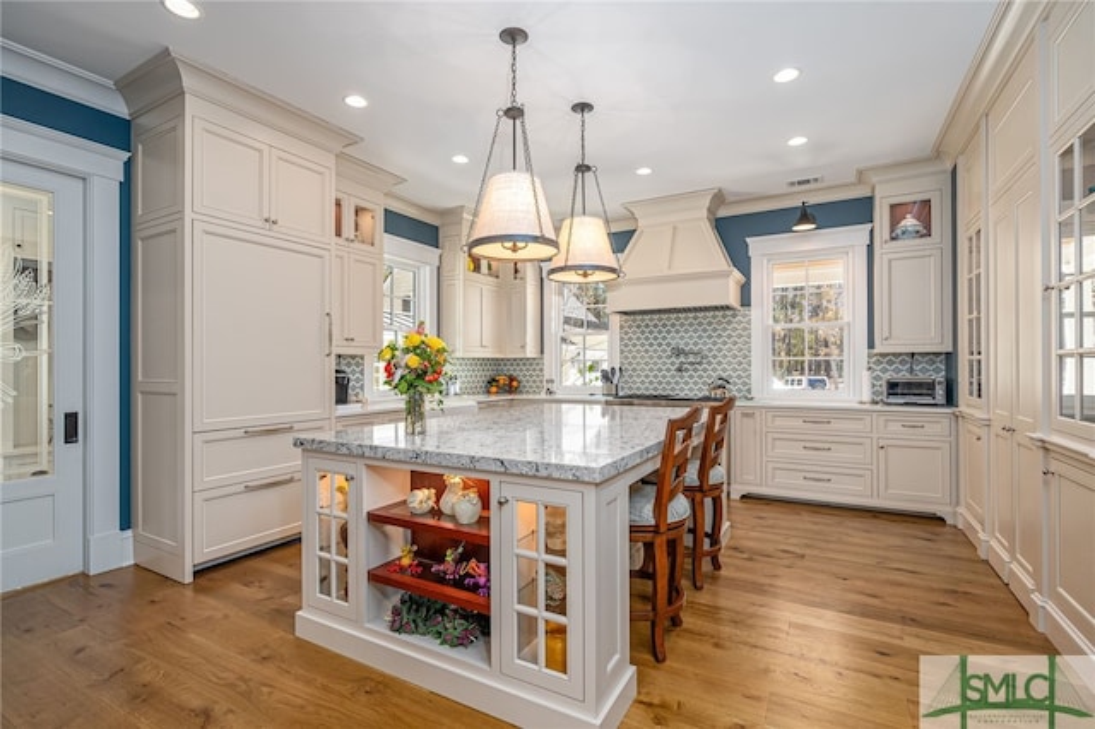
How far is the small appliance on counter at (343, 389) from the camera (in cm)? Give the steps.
Edge pixels: (342, 369), (342, 405)
Physical size ≈ 29.4 cm
Size in the image = 405 - 369 = 36 px
Focal length ≈ 530 px
Distance = focal length × physical size / size in the image = 530 × 29.4 / 36 = 432.8 cm
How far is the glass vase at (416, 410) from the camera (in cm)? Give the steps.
Edge pixels: (415, 390), (415, 435)
Physical size ≈ 20.4 cm
Size in the image = 435 - 390 = 45 px
Distance = focal length × physical size / size in the image = 530 × 20.4 / 45 = 240.3 cm
